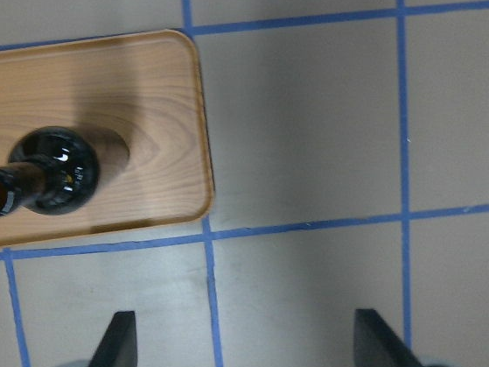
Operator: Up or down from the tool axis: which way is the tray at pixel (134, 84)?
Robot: up
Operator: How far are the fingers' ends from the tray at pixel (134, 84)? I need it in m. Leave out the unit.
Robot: 0.358
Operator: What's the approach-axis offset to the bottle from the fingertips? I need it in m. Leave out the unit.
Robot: 0.128
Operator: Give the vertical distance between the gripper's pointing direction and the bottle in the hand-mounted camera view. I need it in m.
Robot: up by 0.045
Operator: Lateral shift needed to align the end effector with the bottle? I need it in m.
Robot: left by 0.125
